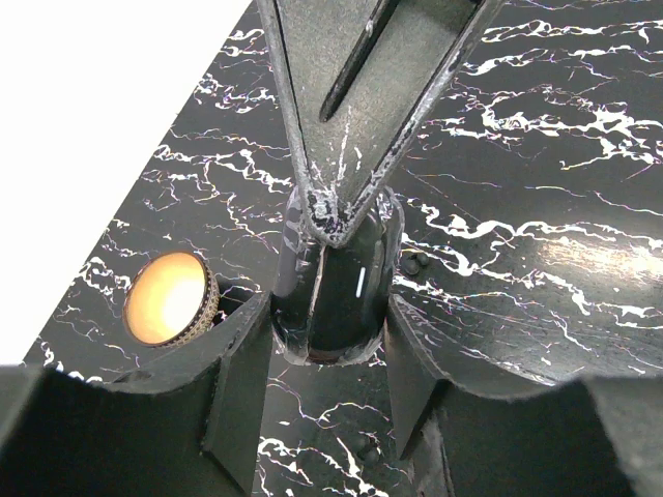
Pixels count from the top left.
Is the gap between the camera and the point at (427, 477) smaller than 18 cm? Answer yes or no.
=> yes
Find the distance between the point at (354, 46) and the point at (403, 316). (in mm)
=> 77 mm
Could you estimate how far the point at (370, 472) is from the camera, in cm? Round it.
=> 35 cm
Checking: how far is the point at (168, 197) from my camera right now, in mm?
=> 594 mm
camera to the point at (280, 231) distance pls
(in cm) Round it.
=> 49 cm
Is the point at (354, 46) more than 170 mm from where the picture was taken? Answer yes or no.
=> no
